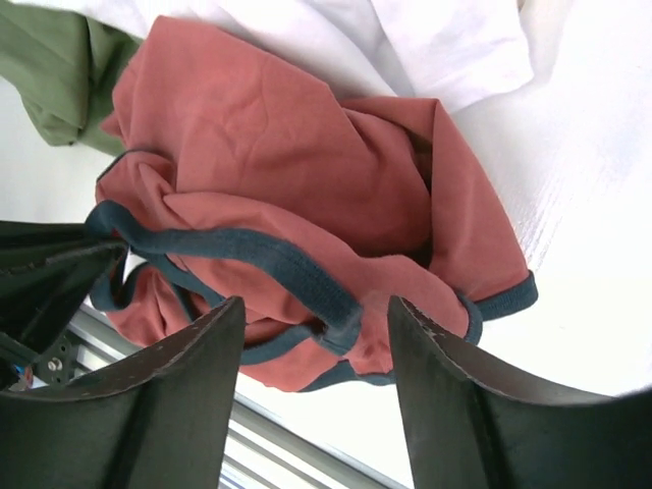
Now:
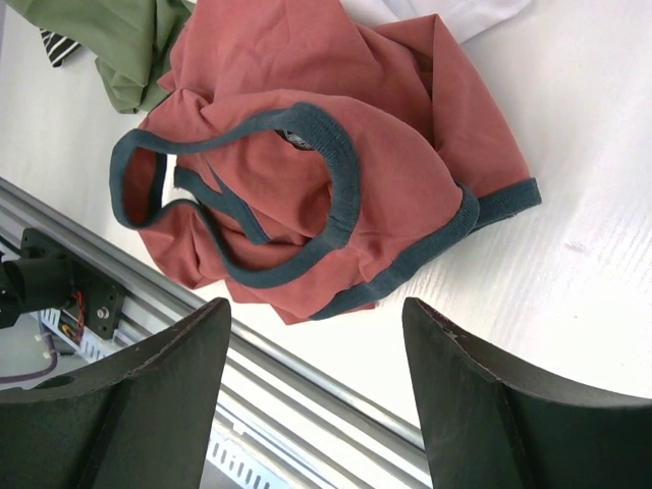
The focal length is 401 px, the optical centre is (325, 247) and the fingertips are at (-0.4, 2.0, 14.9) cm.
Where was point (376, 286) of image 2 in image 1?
[368, 380]
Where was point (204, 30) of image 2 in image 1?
[157, 82]
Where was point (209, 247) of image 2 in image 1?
[177, 313]
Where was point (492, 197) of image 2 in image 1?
[492, 300]
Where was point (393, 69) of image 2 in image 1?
[389, 164]
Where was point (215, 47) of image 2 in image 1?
[171, 102]
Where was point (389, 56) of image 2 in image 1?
[385, 149]
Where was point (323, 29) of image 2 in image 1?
[310, 119]
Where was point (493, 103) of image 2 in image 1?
[495, 197]
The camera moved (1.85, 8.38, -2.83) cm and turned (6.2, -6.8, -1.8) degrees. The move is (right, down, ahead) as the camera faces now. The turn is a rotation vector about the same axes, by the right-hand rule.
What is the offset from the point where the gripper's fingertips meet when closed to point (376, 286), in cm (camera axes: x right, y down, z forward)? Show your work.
Same point in image 1: (368, 380)
Lens distortion: small
Corrected for the turn = (368, 380) rotated by (-6.2, 6.8, 1.8) degrees = (415, 436)
Shift in y = 436 - 286 = 150 px
Pixels from centre = 436 - 247 = 189 px
Depth = (focal length * move down - pixels from centre * move ahead) / shift = (401 * 8.38 - 189 * (-2.83)) / 150 = (3360.38 - (-534.87)) / 150 = 3895.25 / 150 = 26.0 cm
Right of the camera = (x - centre x) * depth / focal length = (376 - 325) * 26.0 / 401 = 3.3 cm
Down from the camera = (y - centre y) * depth / focal length = (286 - 247) * 26.0 / 401 = 2.5 cm
Offset = (right, down, depth) - fingertips = (3.3, 2.5, 26.0) - (-0.4, 2.0, 14.9) = (3.7, 0.5, 11.1) cm
Would closing now pinch that exact spot? no
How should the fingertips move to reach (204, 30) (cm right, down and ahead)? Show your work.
Same point in image 1: (157, 82)
Lens distortion: small
Corrected for the turn = (157, 82) rotated by (-6.2, 6.8, 1.8) degrees = (220, 132)
Shift in y = 132 - 30 = 102 px
Pixels from centre = 132 - 247 = -115 px
Depth = (focal length * move down - pixels from centre * move ahead) / shift = (401 * 8.38 - (-115) * (-2.83)) / 102 = (3360.38 - 325.45) / 102 = 3034.93 / 102 = 29.8 cm
Right of the camera ≈ -9.2 cm
Down from the camera ≈ -16.4 cm
Offset = (right, down, depth) - fingertips = (-9.2, -16.4, 29.8) - (-0.4, 2.0, 14.9) = (-8.8, -18.4, 14.9) cm
Would closing now pinch that exact spot? no
